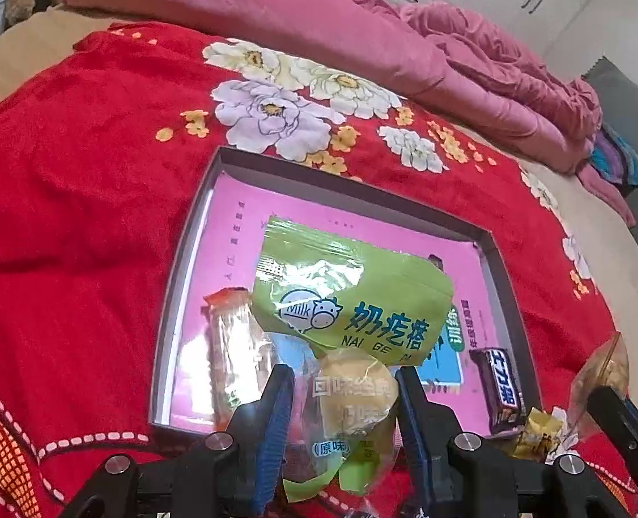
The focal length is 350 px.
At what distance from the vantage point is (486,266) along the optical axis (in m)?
0.36

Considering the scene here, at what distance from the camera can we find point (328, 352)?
4.24 inches

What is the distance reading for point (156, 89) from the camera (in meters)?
0.34

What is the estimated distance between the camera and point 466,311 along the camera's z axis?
1.038ft

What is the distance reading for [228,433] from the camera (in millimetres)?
75

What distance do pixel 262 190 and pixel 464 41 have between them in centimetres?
75.0

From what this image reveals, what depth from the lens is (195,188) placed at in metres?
0.28

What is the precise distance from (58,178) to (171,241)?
12.2cm

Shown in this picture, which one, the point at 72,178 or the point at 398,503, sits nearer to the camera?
the point at 398,503

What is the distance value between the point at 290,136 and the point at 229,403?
0.29 m

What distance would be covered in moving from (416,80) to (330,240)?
2.025ft

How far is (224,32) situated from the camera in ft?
1.58

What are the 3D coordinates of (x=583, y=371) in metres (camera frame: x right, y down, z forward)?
(0.147, 0.060, 0.146)

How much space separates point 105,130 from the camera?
276mm

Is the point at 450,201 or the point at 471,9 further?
the point at 471,9

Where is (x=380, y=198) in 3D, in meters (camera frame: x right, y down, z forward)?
(0.059, -0.060, 0.335)

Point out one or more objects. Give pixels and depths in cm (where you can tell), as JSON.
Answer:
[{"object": "clear-wrapped yellow pastry", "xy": [355, 401]}, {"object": "red floral blanket", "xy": [43, 214]}, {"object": "green milk-snack pouch", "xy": [355, 302], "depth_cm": 10.6}, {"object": "dark chocolate bar", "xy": [502, 390], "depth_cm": 25.3}, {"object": "orange-ended wafer pack", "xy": [233, 345], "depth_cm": 19.4}, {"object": "shallow grey tray", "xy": [185, 260], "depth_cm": 22.8}]

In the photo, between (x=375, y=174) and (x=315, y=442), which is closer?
(x=315, y=442)
